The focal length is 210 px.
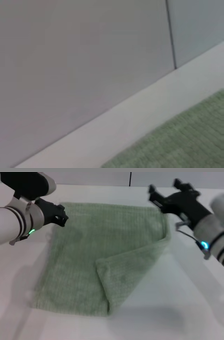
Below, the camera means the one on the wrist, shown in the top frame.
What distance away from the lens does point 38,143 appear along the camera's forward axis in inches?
14.59

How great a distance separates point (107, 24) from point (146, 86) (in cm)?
15.4

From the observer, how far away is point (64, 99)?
0.348 metres

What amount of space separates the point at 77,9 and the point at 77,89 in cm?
12.5

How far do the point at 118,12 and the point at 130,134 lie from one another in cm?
19.2

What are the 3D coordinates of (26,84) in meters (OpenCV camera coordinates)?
(-0.119, -0.001, 0.309)

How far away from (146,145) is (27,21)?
0.746 feet

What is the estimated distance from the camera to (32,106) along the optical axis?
12.97 inches

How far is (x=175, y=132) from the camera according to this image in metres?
0.304

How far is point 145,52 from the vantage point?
37.2 cm

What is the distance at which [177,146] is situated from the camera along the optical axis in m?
0.289

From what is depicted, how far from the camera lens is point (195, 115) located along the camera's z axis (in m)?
0.317

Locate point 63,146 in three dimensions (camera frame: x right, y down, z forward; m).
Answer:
(-0.080, 0.108, 0.372)

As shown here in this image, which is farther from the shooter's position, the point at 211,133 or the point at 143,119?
the point at 143,119

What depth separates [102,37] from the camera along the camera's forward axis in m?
0.324

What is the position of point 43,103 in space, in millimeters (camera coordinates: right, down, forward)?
(-103, 28, 335)

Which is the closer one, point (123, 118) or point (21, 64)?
point (21, 64)

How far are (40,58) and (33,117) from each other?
0.330ft

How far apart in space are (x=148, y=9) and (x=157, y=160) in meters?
0.224

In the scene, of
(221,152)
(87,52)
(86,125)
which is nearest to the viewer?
(221,152)

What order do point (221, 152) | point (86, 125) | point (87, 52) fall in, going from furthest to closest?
point (86, 125)
point (87, 52)
point (221, 152)

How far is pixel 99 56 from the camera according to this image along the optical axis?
0.338 m

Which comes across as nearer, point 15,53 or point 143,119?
point 15,53
